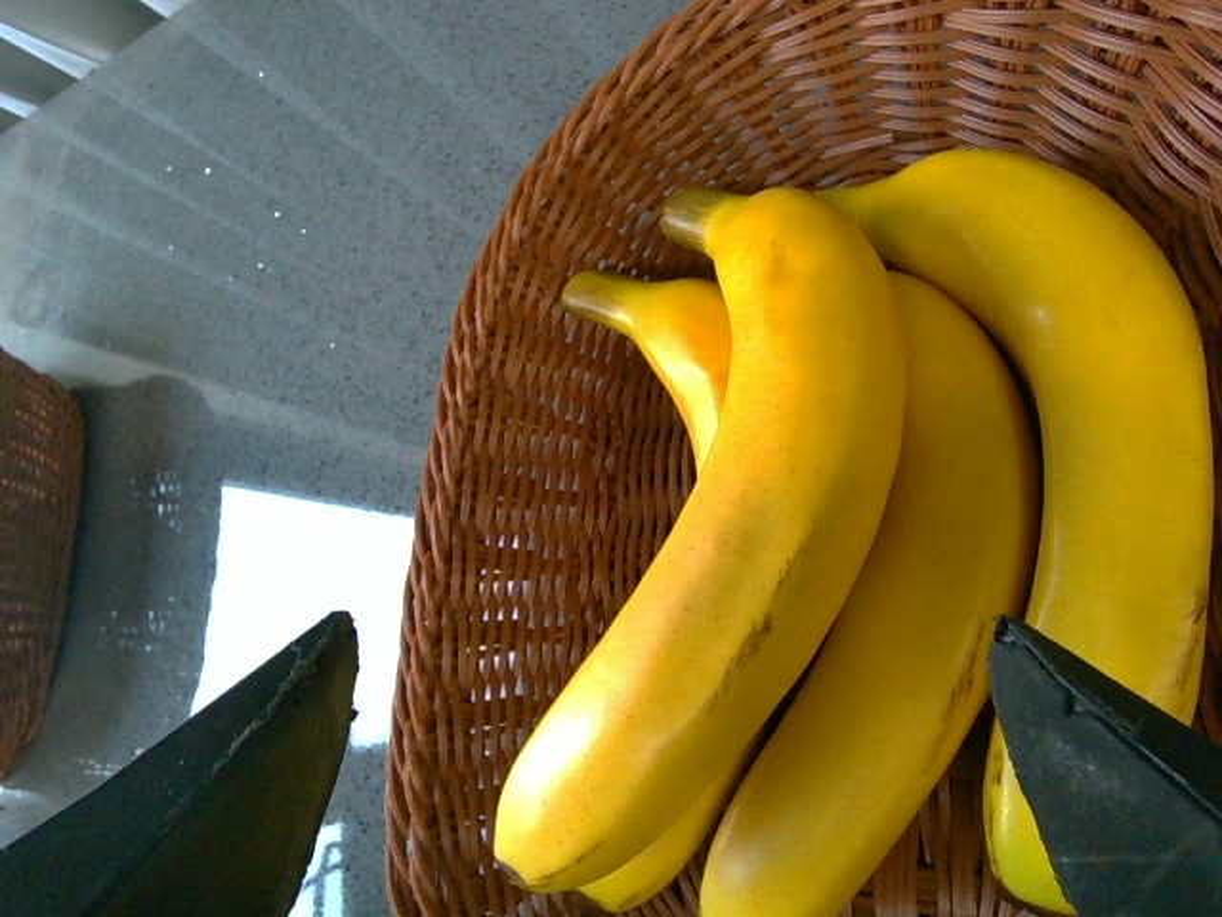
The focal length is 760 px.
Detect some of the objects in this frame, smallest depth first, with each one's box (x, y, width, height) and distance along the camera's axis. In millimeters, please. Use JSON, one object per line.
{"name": "yellow banana", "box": [495, 189, 410, 703], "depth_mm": 155}
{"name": "yellow banana", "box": [819, 149, 393, 764], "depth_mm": 160}
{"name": "yellow banana", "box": [701, 271, 338, 646], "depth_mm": 165}
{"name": "yellow banana", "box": [579, 760, 164, 153], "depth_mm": 177}
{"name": "yellow banana", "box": [561, 271, 168, 195], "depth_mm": 217}
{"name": "brown wicker basket", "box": [388, 0, 834, 917], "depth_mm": 261}
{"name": "brown wicker basket", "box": [0, 350, 84, 428], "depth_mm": 470}

